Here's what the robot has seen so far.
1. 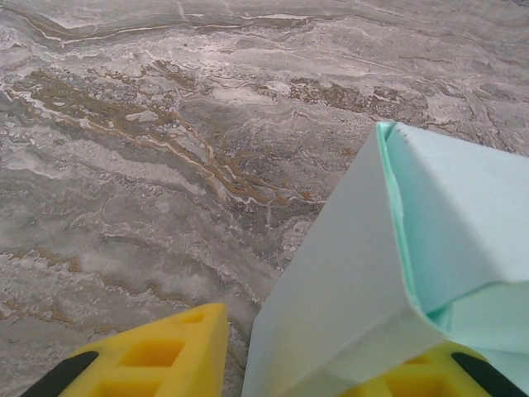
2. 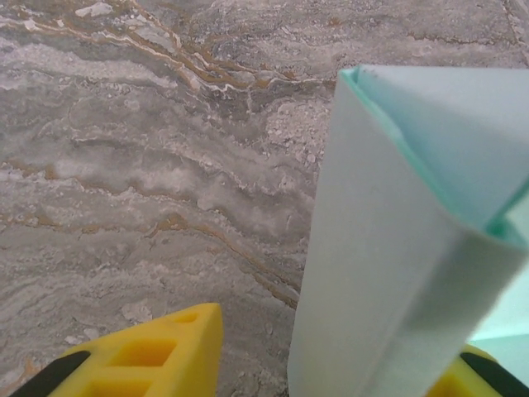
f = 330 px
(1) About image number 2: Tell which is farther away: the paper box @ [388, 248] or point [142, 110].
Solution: Point [142, 110]
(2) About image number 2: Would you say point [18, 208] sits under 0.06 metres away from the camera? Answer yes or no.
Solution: No
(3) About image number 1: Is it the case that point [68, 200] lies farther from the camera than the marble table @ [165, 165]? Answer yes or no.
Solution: No
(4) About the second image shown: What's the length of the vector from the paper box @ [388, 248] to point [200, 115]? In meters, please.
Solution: 0.116 metres
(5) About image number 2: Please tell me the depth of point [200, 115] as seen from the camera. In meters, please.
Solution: 0.144 metres
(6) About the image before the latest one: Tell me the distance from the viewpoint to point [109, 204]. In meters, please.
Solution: 0.146 metres
